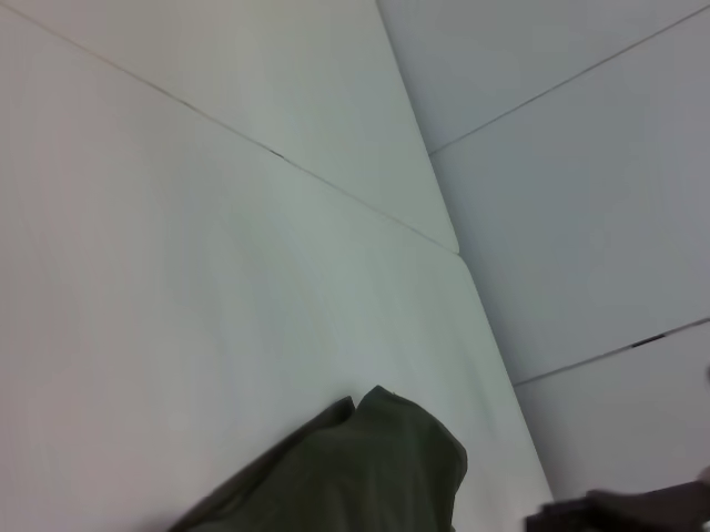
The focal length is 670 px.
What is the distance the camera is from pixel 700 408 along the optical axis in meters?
0.843

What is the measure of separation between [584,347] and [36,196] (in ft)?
2.514

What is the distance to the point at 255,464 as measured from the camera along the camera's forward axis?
0.394 m

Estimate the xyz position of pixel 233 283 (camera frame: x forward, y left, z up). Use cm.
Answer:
(45.4, 7.6, -0.9)

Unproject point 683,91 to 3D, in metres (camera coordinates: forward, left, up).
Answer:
(0.907, -0.447, 0.239)

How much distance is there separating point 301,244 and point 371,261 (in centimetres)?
13.5

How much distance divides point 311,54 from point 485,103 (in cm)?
36.9

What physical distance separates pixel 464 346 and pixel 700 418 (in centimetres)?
30.6

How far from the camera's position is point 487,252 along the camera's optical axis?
3.313 feet

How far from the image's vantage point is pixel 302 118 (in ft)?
2.229

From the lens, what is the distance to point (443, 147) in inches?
42.26

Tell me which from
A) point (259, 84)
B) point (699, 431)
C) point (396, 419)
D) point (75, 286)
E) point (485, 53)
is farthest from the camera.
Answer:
point (485, 53)

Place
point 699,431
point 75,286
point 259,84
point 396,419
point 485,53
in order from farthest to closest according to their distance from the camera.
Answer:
point 485,53, point 699,431, point 259,84, point 396,419, point 75,286

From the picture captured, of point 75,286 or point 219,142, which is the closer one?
point 75,286

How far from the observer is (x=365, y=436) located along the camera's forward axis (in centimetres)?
42.9

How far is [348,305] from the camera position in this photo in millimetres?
595

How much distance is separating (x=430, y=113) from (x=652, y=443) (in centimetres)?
58.2

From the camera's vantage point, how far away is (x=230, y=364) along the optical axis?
0.414 m

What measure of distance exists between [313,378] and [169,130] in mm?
202

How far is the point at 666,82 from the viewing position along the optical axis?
92.0 cm

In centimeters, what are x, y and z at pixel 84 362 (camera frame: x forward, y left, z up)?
(32.1, 12.4, -4.4)

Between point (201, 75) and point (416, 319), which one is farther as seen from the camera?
point (416, 319)

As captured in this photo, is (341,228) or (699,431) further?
(699,431)
